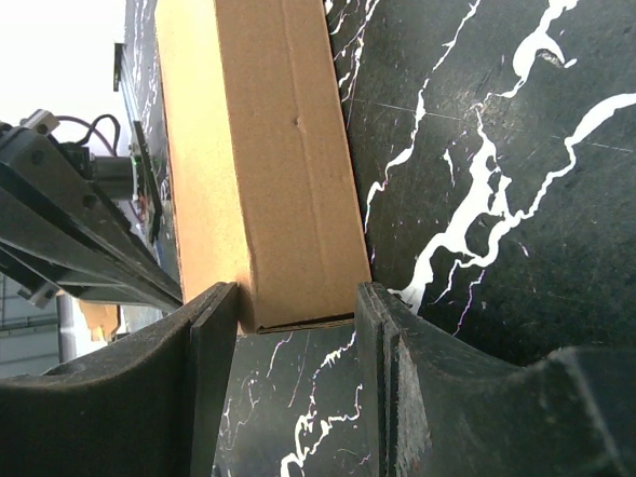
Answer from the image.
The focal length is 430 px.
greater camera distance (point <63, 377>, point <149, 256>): point <149, 256>
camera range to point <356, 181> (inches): 7
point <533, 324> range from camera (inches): 4
